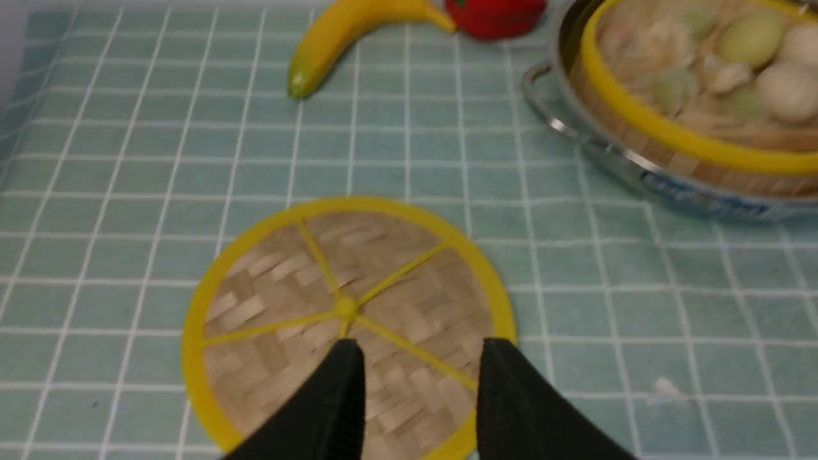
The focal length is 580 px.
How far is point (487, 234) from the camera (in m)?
0.441
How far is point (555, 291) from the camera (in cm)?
41.6
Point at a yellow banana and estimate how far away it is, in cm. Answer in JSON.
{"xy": [339, 27], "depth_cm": 52.7}
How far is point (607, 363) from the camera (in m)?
0.388
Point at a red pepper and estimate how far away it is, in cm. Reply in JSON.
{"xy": [495, 20], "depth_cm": 53.0}
